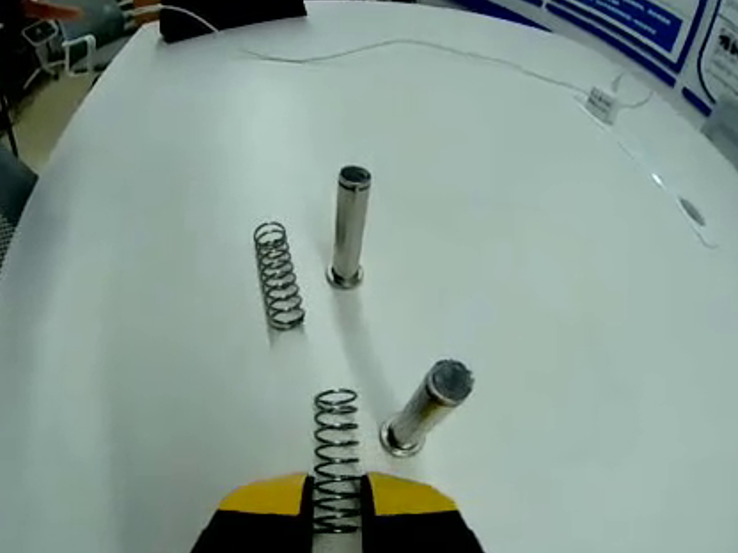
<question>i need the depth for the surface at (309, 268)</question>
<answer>~17.3 centimeters</answer>
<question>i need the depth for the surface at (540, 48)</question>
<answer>~57.4 centimeters</answer>
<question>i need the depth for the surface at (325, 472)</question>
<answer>~11.7 centimeters</answer>
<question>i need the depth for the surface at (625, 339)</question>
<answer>~17.1 centimeters</answer>
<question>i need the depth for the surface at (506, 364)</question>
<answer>~15.4 centimeters</answer>
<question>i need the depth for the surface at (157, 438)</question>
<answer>~11.5 centimeters</answer>
